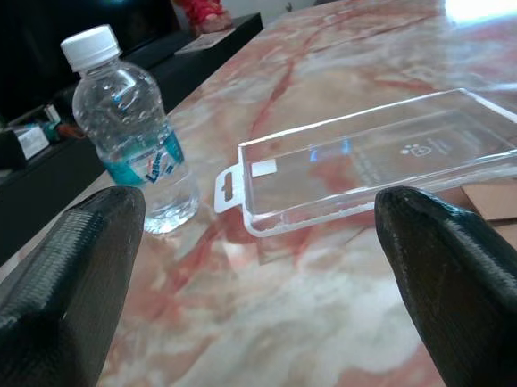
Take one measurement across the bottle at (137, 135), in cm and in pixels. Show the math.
True size ≈ 13.1 cm
Edges: (73, 35), (190, 217)
Apparent size = √((190 − 73)² + (217 − 35)²) = 216 px
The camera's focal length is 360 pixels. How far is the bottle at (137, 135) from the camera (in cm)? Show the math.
Depth = focal length × true size / apparent size = 360 × 13.1 / 216 = 21.8 cm
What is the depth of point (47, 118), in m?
1.04
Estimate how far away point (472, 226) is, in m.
0.07
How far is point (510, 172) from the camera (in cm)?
18.7
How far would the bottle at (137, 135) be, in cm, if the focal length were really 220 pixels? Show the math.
Depth = focal length × true size / apparent size = 220 × 13.1 / 216 = 13.3 cm
